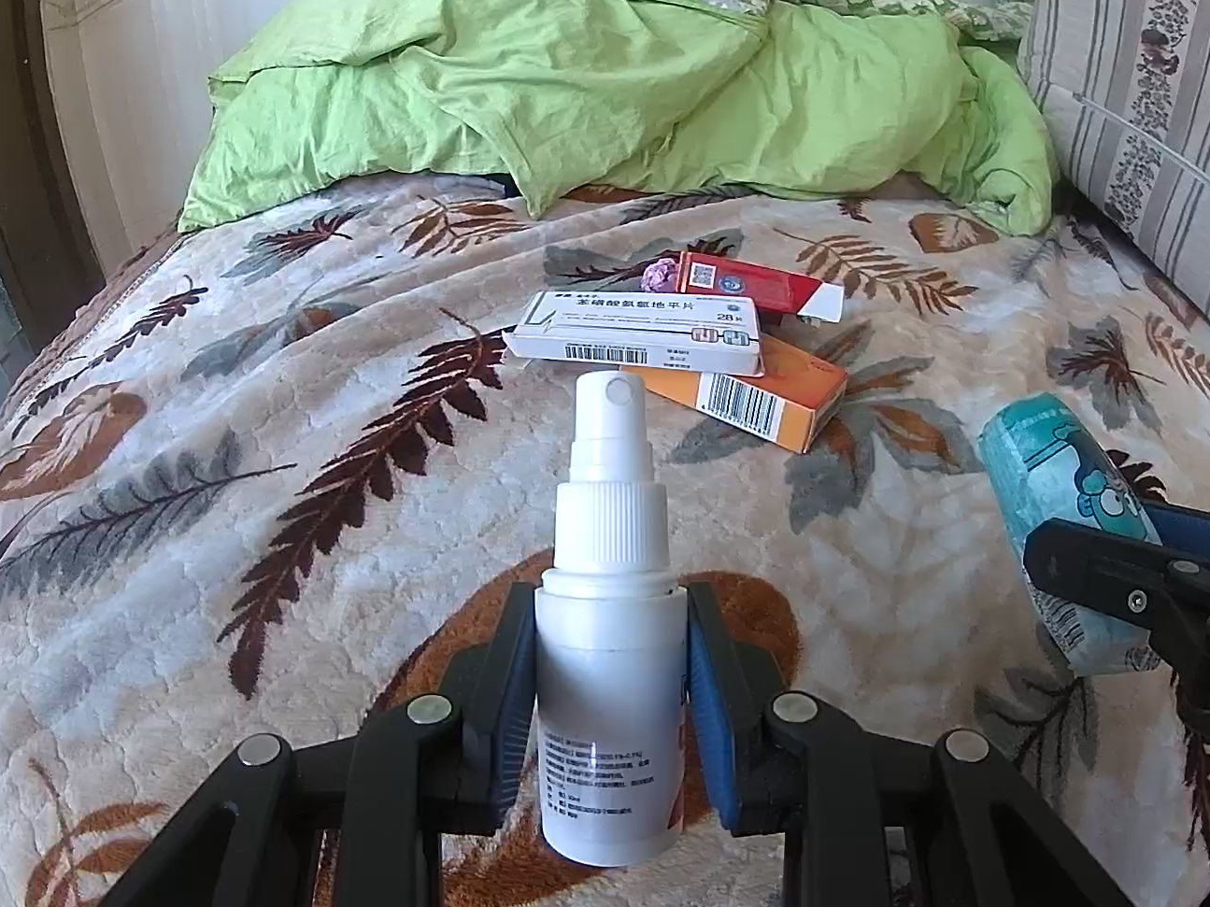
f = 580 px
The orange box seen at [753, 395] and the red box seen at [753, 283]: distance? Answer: 70 mm
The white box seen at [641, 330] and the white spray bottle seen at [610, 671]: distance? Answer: 184 mm
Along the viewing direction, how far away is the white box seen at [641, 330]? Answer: 253 mm
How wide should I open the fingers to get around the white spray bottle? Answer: 28 mm
